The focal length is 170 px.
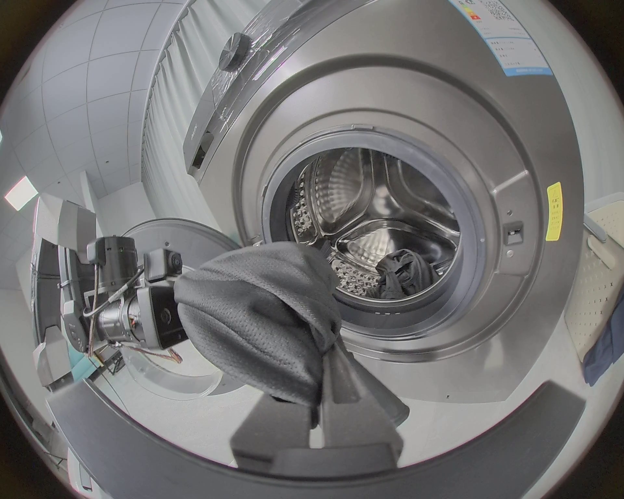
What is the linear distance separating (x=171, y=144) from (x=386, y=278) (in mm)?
2171

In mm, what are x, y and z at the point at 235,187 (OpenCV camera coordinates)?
(-135, -109, 270)

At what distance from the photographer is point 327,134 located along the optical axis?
0.15 metres

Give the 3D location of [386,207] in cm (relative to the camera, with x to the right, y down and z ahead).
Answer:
(19.9, -11.2, 42.8)

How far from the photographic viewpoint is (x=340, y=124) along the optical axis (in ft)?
0.47

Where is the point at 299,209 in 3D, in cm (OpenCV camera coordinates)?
(-4.0, -12.8, 52.8)

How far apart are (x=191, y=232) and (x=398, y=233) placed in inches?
19.64

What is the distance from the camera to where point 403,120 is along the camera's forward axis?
0.375 feet

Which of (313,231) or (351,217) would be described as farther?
(313,231)

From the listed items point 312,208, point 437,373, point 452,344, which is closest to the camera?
point 452,344

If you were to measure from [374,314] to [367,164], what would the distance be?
35.9 centimetres

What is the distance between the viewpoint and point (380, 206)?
17.13 inches

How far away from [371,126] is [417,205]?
32.9cm

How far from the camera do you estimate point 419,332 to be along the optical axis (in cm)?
20.8

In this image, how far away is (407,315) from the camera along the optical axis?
25.0 centimetres

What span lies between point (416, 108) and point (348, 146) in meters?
0.07

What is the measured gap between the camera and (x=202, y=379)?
11.81 inches

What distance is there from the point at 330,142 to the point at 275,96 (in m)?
0.09

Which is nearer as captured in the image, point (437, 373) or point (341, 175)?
point (437, 373)

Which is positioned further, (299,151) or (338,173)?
(338,173)

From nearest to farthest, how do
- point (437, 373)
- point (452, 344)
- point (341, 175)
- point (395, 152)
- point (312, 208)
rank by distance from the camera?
point (395, 152) → point (452, 344) → point (437, 373) → point (341, 175) → point (312, 208)

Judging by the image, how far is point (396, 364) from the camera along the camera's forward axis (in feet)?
0.88

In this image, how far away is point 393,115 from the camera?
117mm
